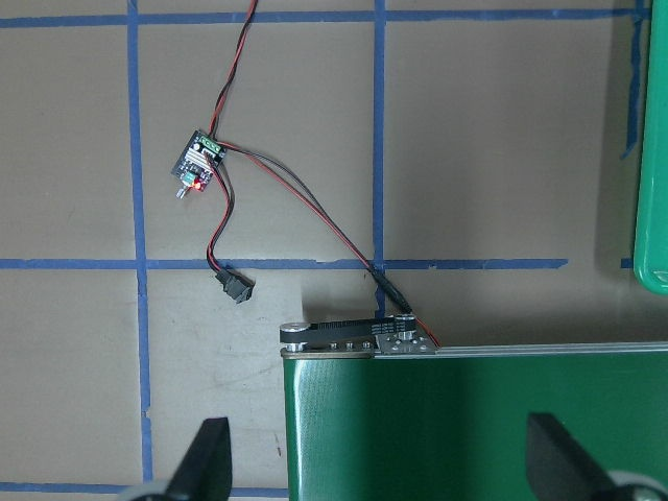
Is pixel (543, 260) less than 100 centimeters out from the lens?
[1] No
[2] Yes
2
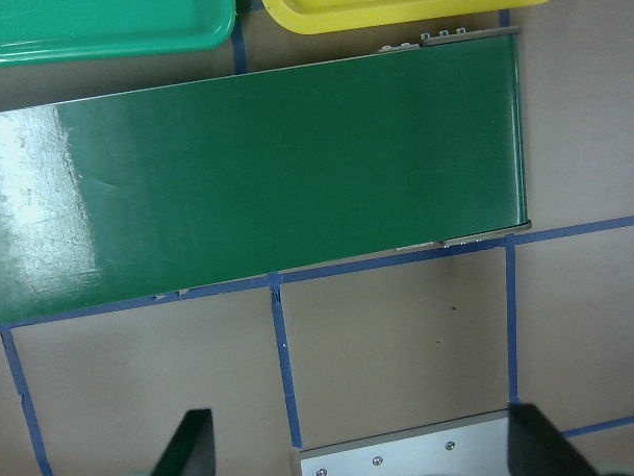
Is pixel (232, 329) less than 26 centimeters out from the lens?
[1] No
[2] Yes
1
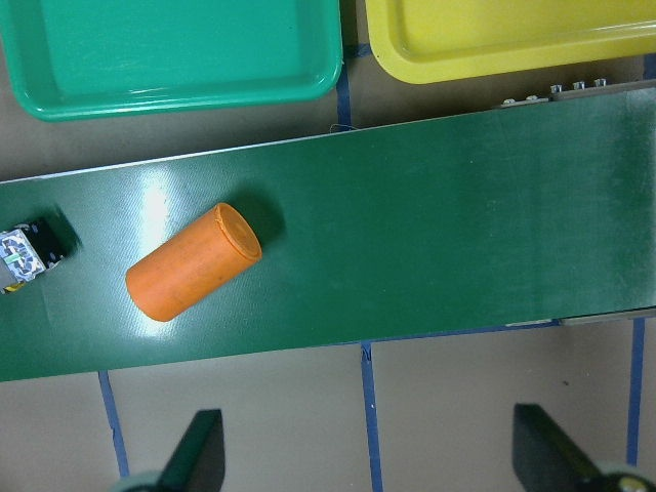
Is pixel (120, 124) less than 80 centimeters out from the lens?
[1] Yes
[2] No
1
